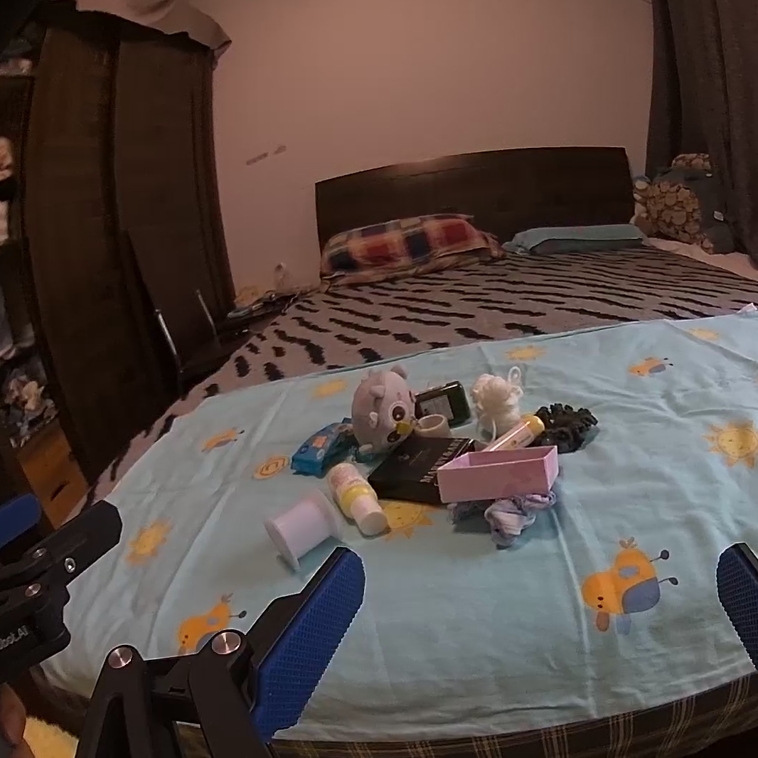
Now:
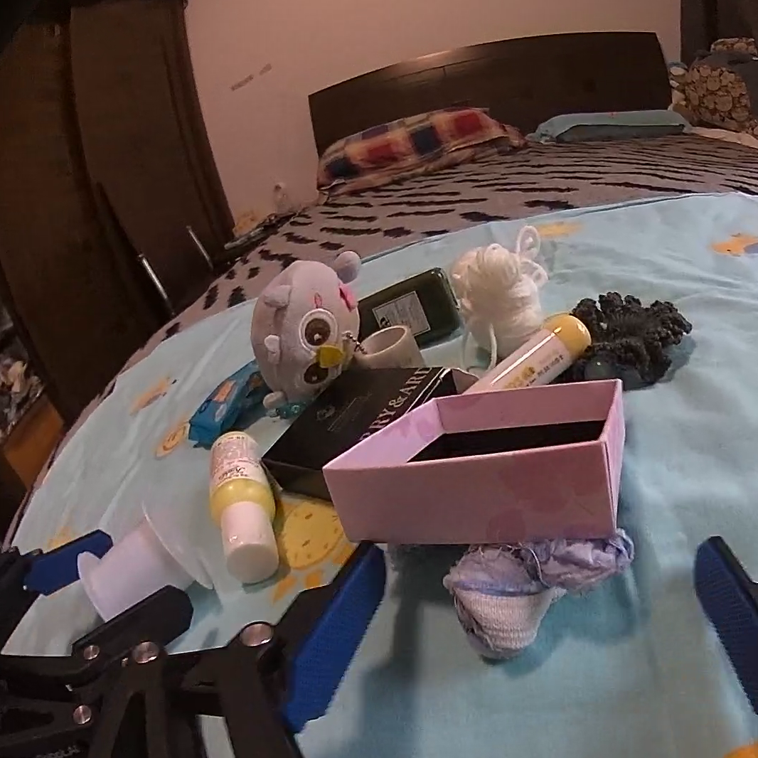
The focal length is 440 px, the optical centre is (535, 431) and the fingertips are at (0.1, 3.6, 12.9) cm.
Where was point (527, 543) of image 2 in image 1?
[518, 495]
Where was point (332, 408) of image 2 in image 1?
[407, 455]
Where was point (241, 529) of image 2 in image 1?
[369, 506]
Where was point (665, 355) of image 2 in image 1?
[581, 436]
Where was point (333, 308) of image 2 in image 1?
[406, 401]
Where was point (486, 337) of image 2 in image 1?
[490, 425]
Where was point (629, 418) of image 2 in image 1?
[561, 464]
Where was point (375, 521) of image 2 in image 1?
[456, 491]
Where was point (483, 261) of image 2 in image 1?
[492, 385]
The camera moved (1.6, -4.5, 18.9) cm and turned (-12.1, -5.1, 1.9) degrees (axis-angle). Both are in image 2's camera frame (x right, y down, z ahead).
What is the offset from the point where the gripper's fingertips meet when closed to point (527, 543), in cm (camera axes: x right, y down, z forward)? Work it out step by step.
Match in image 1: (518, 495)
Lens distortion: small
With the camera's turn undone = (518, 495) rotated by (12.1, 5.1, -1.9) degrees = (558, 401)
Parallax in y = 401 - 543 = -142 px
Pixels from centre = 401 - 431 = -30 px
Depth = (focal length * move down - pixels from centre * move ahead) / parallax = (440 * (-4.5) - (-30) * 18.9) / (-142) = (-1980 - (-567)) / (-142) = -1413 / (-142) = 10.0 cm
Right of the camera = (x - centre x) * depth / focal length = (527 - 535) * 10.0 / 440 = -0.2 cm
Down from the camera = (y - centre y) * depth / focal length = (543 - 431) * 10.0 / 440 = 2.5 cm
Offset = (right, down, depth) - fingertips = (-0.2, 2.5, 10.0) - (0.1, 3.6, 12.9) = (-0.3, -1.1, -2.9) cm
Would the fingertips close on that exact spot? maybe
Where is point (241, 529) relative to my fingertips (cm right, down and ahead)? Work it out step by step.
Match in image 1: (369, 506)
Lens distortion: too large to triangulate
Depth by eye ~ 13.6 cm
Right of the camera ~ -11.2 cm
Down from the camera ~ 3.7 cm
Offset = (right, down, depth) - fingertips = (-11.2, 3.7, 13.6) - (0.1, 3.6, 12.9) = (-11.3, 0.1, 0.7) cm
Would the fingertips close on that exact spot? no
